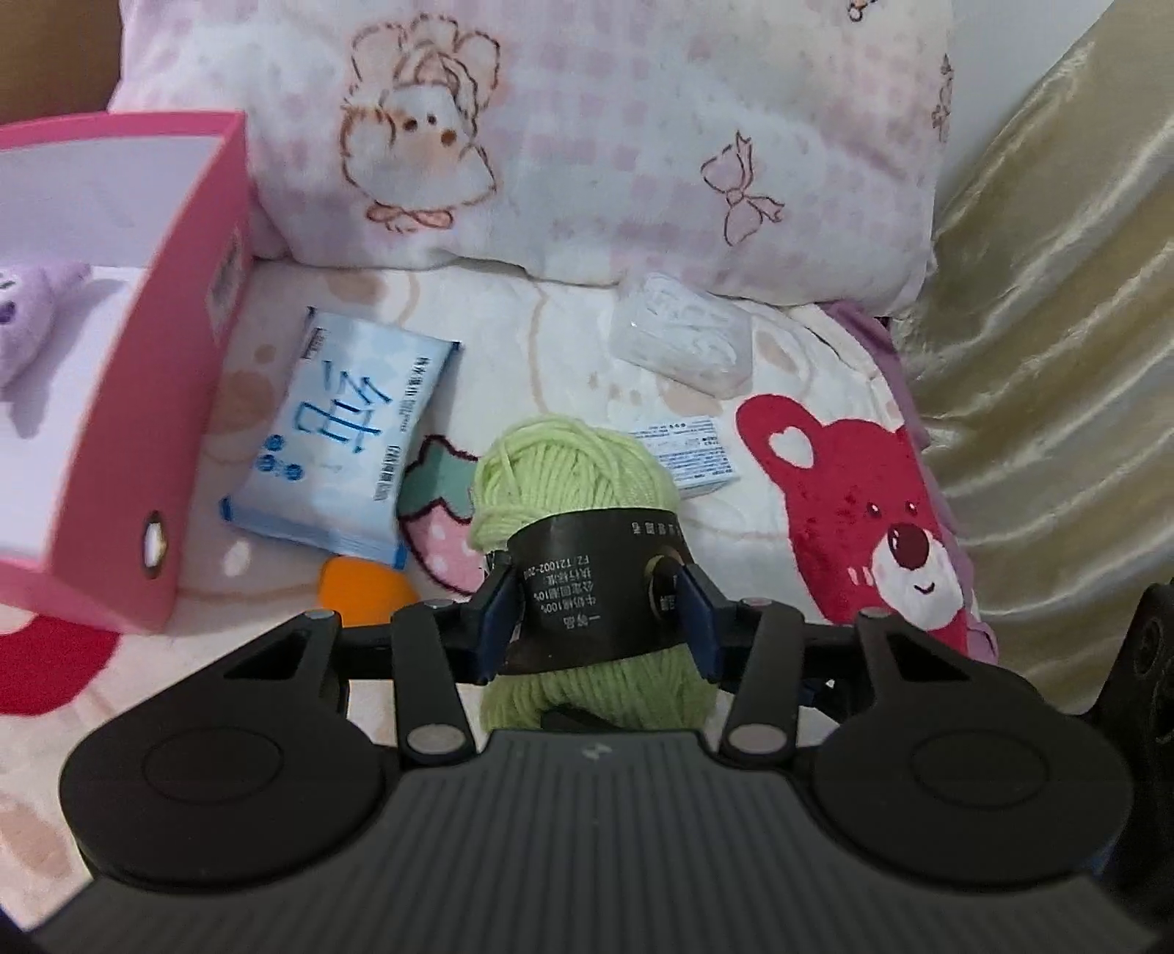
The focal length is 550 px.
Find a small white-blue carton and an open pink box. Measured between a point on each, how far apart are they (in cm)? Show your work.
Small white-blue carton: pixel (690, 456), depth ≈ 29.2 cm
Open pink box: pixel (147, 456), depth ≈ 14.4 cm
Difference across the image ≈ 20.8 cm
Depth difference = 29.2 - 14.4 = 14.8 cm
Total distance = √(difference across the image² + depth difference²) = √(20.8² + 14.8²) = 25.5 cm
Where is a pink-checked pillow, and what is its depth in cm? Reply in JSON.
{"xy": [588, 133], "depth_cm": 28.3}
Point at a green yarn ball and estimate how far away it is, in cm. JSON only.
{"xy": [573, 470], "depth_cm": 16.8}
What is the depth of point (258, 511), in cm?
19.6
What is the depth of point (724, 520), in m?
0.302
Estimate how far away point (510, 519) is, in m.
0.164
